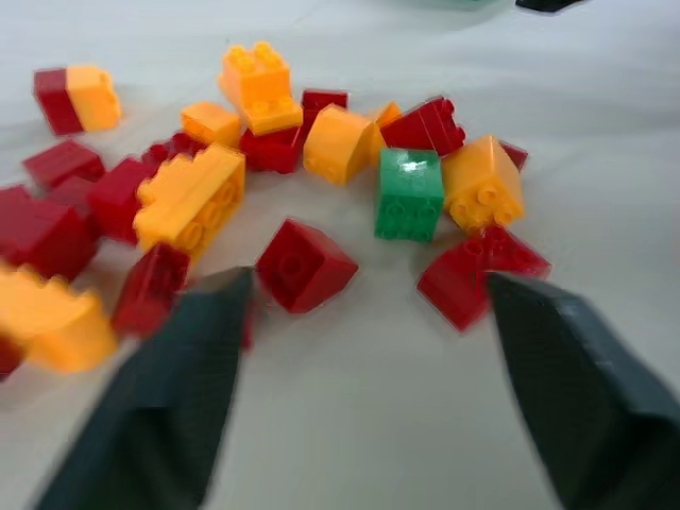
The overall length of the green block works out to 4.6 cm.
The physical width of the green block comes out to 3.0 cm.
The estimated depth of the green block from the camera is 19.3 cm.
